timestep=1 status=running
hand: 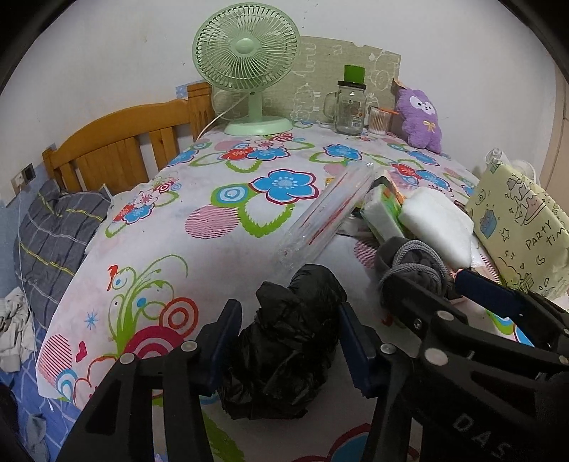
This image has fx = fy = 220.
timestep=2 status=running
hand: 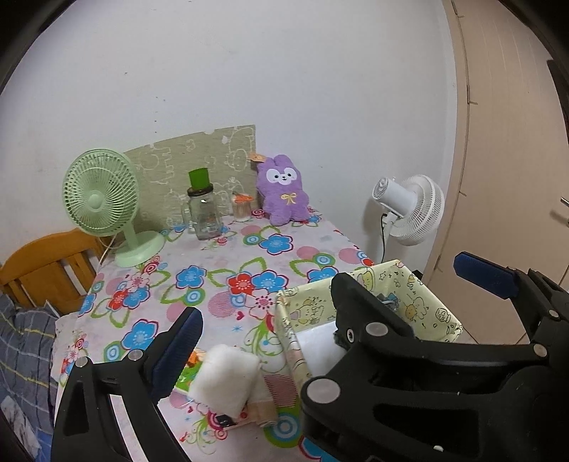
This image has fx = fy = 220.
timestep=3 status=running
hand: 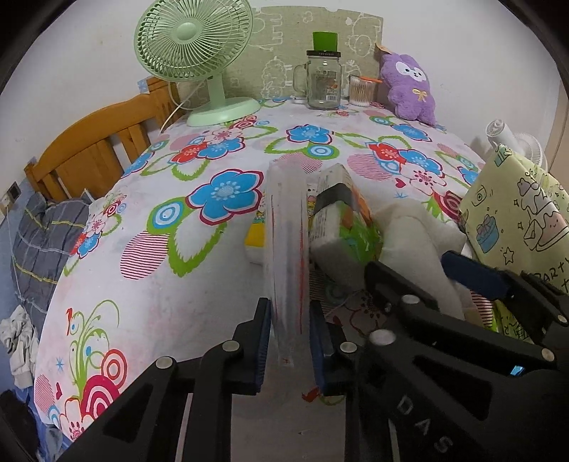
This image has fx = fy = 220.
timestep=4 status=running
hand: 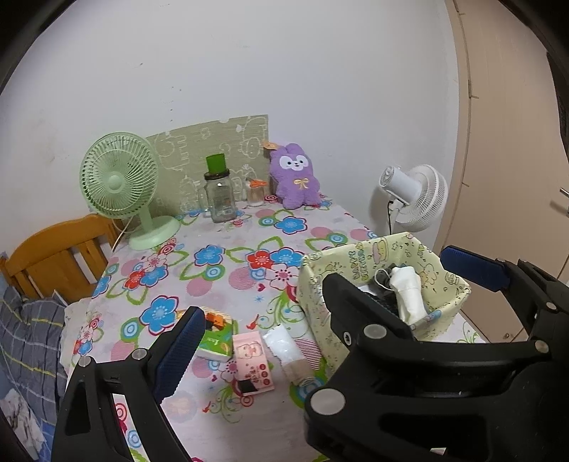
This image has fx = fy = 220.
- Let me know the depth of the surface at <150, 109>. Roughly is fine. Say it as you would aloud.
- Forty-six centimetres.
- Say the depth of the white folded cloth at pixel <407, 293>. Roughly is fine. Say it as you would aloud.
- Twenty-five centimetres.
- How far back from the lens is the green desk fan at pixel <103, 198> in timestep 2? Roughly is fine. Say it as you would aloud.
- Thirty-four centimetres.
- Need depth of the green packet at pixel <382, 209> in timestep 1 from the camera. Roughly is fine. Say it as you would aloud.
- Fifteen centimetres.
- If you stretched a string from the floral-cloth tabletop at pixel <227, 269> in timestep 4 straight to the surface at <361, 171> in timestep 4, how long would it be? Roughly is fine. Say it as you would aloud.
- Sixty-eight centimetres.
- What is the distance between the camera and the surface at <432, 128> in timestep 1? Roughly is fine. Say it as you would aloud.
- Forty-four centimetres.
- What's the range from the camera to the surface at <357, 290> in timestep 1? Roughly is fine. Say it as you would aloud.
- Fifteen centimetres.
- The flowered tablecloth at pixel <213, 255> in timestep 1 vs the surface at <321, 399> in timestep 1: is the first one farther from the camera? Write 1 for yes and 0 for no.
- 1
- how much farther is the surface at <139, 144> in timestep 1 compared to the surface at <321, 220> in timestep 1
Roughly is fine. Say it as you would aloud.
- Forty-two centimetres.
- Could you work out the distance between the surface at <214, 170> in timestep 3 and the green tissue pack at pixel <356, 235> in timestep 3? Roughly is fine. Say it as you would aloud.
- Twenty centimetres.
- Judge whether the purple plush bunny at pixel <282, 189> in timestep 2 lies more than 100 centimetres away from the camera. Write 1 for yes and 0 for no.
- 0
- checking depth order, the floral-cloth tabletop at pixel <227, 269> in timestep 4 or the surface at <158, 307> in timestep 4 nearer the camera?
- The surface at <158, 307> in timestep 4.
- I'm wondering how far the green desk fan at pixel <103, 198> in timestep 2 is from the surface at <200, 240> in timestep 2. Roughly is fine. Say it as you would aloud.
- Twenty-nine centimetres.
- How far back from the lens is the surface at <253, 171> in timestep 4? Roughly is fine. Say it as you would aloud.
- Sixty-nine centimetres.
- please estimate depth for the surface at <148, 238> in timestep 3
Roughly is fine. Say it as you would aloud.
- Eighteen centimetres.
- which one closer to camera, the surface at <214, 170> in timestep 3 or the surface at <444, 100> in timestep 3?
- The surface at <214, 170> in timestep 3.
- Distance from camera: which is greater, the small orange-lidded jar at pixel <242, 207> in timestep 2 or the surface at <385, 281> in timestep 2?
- The small orange-lidded jar at pixel <242, 207> in timestep 2.
